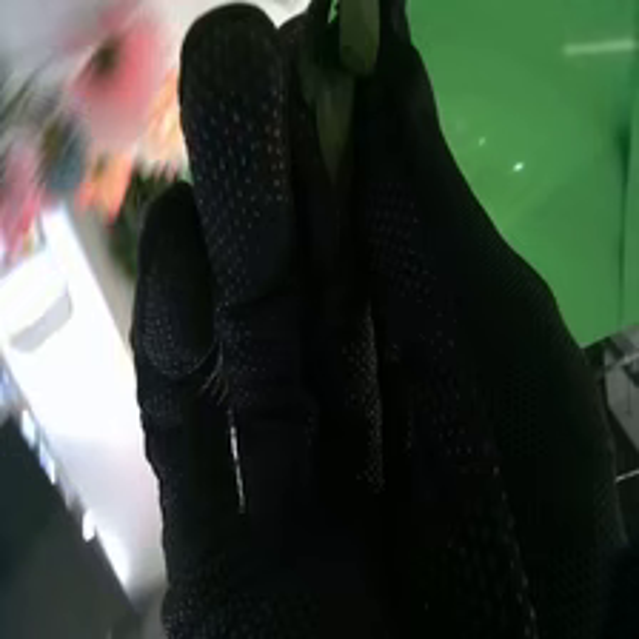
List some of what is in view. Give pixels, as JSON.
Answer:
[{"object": "green stem", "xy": [358, 35]}]

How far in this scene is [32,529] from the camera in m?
0.638
